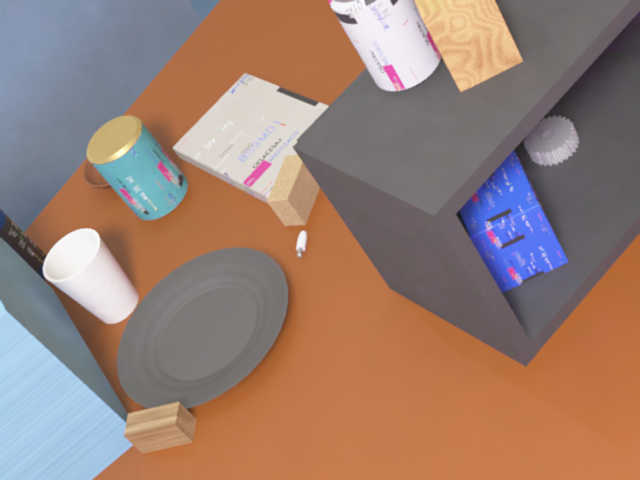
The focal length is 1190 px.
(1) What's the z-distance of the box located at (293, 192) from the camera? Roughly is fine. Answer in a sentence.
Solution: It's about 1256 millimetres away.
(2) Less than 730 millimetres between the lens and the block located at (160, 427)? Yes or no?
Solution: No.
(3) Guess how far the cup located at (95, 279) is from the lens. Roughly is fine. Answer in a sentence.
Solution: I'd estimate 1261 millimetres.
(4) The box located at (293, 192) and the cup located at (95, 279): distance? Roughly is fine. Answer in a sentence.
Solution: My estimate is 230 millimetres.
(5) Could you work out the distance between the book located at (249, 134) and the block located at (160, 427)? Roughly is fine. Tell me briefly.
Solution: Estimated: 406 millimetres.
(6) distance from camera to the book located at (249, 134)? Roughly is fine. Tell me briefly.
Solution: 1394 millimetres from the camera.
